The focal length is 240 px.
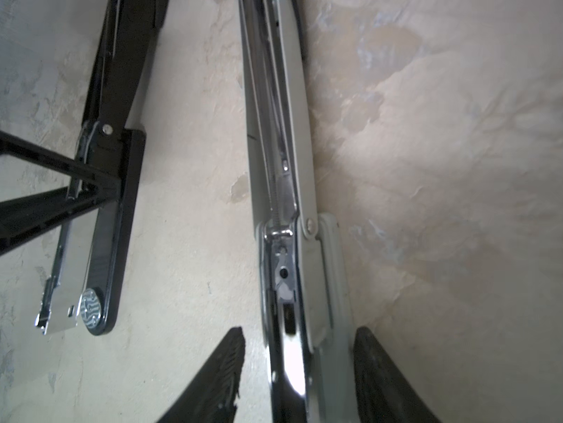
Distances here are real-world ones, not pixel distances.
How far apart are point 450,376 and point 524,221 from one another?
0.192 feet

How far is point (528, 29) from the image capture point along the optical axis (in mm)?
77

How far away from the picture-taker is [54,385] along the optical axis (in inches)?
9.54

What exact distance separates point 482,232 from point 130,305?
22.3cm

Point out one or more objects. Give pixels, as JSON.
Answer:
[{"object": "white stapler", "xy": [286, 183]}]

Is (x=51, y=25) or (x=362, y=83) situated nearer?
(x=362, y=83)

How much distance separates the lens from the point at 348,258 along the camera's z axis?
0.347 ft

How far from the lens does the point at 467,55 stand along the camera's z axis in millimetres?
86

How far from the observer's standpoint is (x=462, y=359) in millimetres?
83

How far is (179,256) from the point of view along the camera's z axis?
163mm

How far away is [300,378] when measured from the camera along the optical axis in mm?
87

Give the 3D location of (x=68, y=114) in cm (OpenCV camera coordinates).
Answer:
(-21.9, -9.4, 26.2)

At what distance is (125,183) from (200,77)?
0.092 meters

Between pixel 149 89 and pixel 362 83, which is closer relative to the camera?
pixel 362 83

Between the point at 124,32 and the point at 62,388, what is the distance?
11.34 inches

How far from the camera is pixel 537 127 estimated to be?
7.5 cm

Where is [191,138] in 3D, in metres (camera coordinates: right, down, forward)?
(-0.059, -0.046, 0.163)

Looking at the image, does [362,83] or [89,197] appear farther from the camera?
[89,197]
